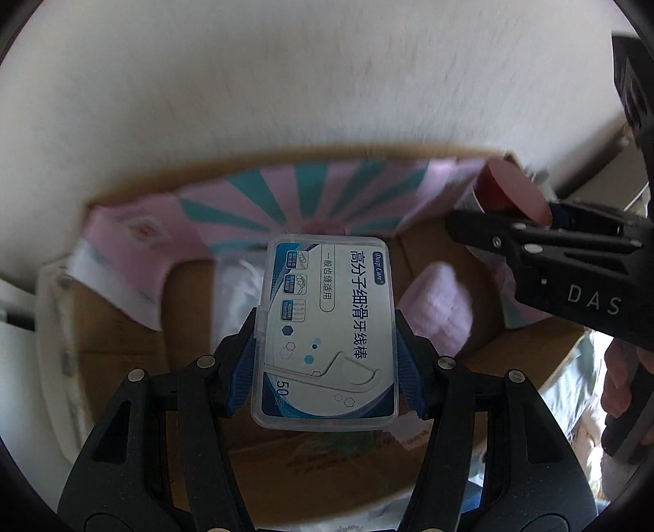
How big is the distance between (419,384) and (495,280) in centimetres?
18.1

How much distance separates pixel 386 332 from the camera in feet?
0.326

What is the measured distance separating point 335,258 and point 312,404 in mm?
65

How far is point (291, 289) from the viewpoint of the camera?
10.9 cm

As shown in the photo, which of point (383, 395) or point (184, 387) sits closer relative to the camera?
point (184, 387)

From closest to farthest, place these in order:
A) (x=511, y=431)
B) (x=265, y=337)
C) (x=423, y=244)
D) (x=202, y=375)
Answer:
(x=511, y=431), (x=202, y=375), (x=265, y=337), (x=423, y=244)

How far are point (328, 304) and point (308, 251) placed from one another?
0.093 ft

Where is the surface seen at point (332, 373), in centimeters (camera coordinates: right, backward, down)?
(0.4, -9.3, 4.1)

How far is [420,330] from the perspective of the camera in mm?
155

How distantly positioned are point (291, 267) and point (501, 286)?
19.5 cm

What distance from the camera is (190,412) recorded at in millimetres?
54

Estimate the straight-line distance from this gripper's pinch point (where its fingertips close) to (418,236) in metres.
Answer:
0.126

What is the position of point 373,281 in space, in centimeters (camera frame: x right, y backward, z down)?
(2.2, -11.1, 0.5)

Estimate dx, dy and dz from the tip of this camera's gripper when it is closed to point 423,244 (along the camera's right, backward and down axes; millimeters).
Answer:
(84, -70, -57)

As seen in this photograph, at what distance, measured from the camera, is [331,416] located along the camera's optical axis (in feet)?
0.285

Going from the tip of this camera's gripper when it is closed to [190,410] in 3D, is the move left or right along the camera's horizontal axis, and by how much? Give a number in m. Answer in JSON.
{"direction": "left", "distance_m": 0.037}

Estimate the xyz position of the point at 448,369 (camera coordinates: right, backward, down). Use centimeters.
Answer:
(4.1, -7.1, 3.3)

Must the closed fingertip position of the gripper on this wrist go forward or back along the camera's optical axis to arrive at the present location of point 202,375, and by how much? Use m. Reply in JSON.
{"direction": "back", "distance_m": 0.062}

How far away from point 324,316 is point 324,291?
11 mm

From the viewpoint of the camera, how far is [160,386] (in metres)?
0.066

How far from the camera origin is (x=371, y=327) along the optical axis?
100 millimetres

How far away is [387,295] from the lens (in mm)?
108

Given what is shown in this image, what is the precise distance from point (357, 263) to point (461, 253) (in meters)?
0.139

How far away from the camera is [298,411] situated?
0.287 feet

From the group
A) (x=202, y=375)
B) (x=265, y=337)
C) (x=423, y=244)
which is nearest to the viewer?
(x=202, y=375)

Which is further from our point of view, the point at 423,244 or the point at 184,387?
the point at 423,244

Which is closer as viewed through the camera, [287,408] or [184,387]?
[184,387]
